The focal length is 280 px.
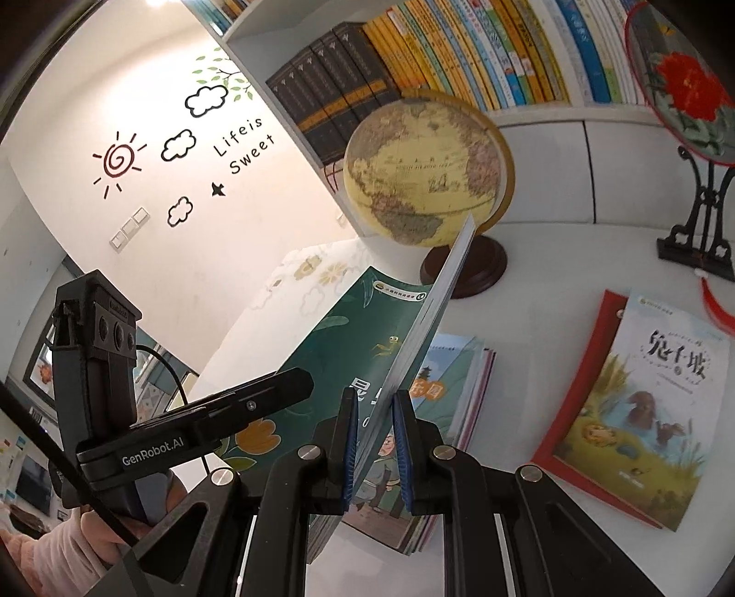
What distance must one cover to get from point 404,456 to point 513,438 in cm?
20.9

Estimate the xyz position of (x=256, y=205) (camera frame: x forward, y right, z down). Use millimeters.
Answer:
(1515, -704, -735)

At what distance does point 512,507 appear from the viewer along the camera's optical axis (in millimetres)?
62

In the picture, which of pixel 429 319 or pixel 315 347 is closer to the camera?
pixel 429 319

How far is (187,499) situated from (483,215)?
330mm

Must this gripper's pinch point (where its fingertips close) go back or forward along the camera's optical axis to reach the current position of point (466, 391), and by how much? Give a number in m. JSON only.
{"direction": "forward", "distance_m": 0.116}

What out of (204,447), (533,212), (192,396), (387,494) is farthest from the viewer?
(192,396)

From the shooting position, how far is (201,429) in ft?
0.318

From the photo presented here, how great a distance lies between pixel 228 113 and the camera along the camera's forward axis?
1.210 meters

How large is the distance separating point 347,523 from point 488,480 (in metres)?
0.211

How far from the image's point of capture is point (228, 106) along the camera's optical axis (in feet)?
3.912

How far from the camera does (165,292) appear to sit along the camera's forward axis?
117.3 centimetres

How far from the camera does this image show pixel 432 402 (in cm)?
25.0

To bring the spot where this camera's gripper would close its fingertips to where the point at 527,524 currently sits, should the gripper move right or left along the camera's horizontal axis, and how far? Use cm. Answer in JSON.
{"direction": "right", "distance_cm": 3.7}

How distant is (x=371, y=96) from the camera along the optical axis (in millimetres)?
348

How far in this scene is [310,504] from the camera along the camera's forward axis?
0.216 ft

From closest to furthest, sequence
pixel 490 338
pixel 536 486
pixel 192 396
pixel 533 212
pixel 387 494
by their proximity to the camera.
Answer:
pixel 536 486 < pixel 387 494 < pixel 490 338 < pixel 533 212 < pixel 192 396

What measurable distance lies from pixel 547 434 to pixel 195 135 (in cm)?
189.1

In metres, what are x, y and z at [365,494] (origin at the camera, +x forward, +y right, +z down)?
(0.223, -0.006, 0.153)

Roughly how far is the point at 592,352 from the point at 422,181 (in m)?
0.245

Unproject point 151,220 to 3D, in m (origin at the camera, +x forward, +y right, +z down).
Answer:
(1.047, -1.126, -0.541)

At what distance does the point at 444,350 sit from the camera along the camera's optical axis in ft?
0.923

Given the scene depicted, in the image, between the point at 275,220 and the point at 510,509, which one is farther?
the point at 275,220

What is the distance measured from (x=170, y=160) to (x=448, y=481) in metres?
1.743

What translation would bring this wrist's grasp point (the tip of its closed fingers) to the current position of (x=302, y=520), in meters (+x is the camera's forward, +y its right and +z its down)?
(-0.072, -0.018, 0.012)

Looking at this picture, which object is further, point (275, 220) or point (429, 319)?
point (275, 220)

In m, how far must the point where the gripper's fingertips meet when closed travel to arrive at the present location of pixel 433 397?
0.139
